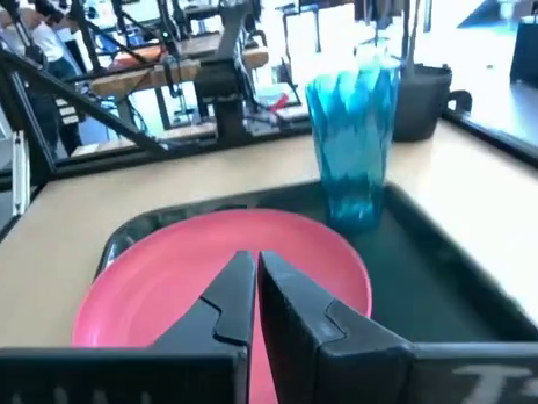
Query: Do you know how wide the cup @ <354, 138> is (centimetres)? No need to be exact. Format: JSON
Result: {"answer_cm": 8}
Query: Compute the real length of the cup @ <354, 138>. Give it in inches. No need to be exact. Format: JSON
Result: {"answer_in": 7}
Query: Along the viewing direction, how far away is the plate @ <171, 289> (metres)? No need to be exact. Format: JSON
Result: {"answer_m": 0.38}
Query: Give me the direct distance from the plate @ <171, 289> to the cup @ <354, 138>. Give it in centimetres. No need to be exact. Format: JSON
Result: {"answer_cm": 24}
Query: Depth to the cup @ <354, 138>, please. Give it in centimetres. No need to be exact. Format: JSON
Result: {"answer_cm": 37}
